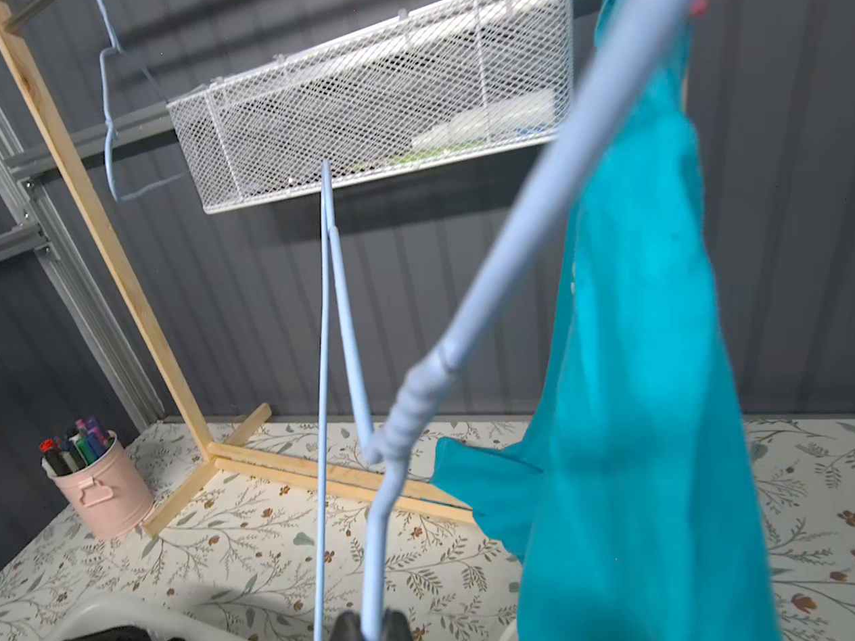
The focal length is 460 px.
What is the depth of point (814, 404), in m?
0.543
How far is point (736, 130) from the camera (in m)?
0.433
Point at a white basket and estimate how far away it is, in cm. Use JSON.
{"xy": [448, 84], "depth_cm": 40.0}
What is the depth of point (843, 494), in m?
0.441
